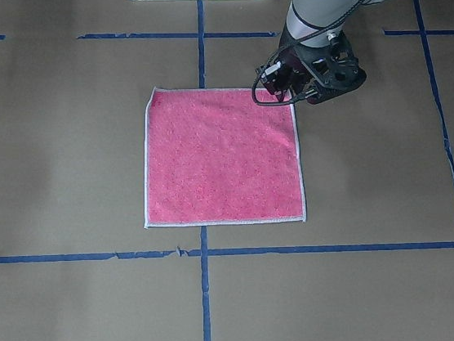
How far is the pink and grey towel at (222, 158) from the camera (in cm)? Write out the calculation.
Physical span ≈ 24.9 cm
Opposite edges: (144, 158), (301, 158)
Span in pixels = 301 - 144 = 157 px
Focal length ≈ 560 px
Distance from the camera = focal length × physical span / span in pixels = 560 × 24.9 / 157 = 88.8 cm
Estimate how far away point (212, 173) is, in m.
0.882
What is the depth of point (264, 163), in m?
0.895
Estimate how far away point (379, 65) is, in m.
0.987
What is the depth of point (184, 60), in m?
0.971
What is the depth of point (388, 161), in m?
0.914
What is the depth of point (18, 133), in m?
0.899
